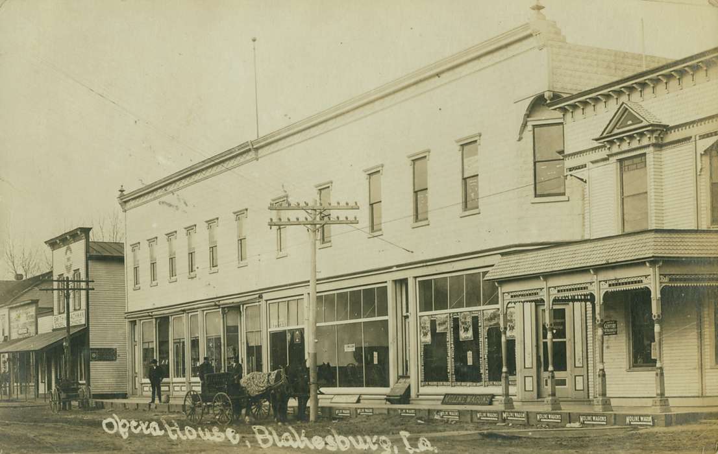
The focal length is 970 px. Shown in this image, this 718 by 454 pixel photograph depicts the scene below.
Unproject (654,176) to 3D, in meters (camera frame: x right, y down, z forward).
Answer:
(6.24, -1.06, 20.50)

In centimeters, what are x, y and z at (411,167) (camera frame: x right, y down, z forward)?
(152, -172, 2783)

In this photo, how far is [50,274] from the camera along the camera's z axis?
5588cm

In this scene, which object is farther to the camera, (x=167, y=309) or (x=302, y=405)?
(x=167, y=309)

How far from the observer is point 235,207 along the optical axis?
37.4 meters

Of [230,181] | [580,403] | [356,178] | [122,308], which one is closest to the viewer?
[580,403]

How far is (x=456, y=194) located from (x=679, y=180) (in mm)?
7243

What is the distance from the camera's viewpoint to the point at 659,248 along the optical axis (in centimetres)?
1812

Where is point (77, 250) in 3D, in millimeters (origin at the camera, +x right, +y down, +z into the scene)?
(-14665, 1235, 50531)

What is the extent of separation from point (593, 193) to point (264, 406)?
38.0ft

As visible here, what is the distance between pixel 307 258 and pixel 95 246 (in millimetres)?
21790

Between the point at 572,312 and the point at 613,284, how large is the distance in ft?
13.4

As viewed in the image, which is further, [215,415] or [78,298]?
[78,298]

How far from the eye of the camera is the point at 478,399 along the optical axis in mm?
24719

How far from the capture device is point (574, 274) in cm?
2019

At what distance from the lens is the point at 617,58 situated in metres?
24.4

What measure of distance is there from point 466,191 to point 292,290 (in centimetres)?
1015

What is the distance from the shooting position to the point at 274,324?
115 ft

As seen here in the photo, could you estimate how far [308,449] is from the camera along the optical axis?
57.0ft

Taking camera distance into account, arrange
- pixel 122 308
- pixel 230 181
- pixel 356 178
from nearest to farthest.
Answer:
pixel 356 178
pixel 230 181
pixel 122 308

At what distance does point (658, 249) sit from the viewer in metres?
18.1

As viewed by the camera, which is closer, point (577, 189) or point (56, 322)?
point (577, 189)

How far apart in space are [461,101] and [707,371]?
9943 mm
